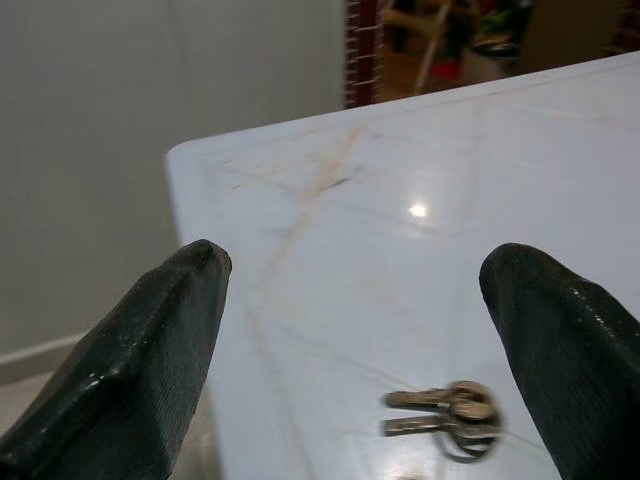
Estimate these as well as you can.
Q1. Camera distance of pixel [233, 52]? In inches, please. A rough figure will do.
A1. 31

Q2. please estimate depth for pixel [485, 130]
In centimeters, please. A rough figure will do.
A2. 39

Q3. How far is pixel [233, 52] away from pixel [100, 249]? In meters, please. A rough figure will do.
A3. 0.50

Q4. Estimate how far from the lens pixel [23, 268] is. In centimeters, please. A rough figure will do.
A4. 85

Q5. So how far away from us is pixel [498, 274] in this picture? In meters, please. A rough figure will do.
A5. 0.10

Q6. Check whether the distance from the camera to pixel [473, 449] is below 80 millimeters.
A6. no

